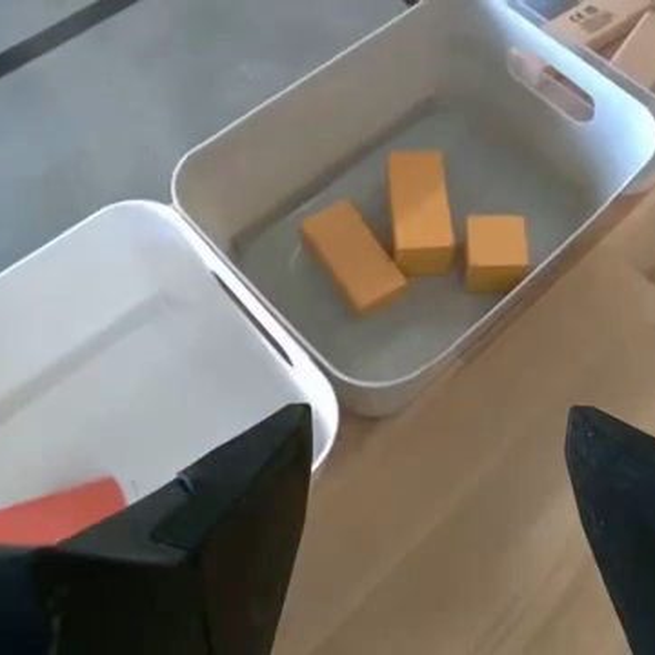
how far ahead of the gripper tips is the white bin seen at (82,364) along its axis
Use a full sentence. Ignoring sideways offset, the white bin seen at (82,364) is ahead of the fingertips along the gripper's pointing direction by 17.0 centimetres.
Is the white bin seen at (82,364) to the gripper's left or to its right? Use a full sentence. The lateral correction needed for the white bin seen at (82,364) is to the left.
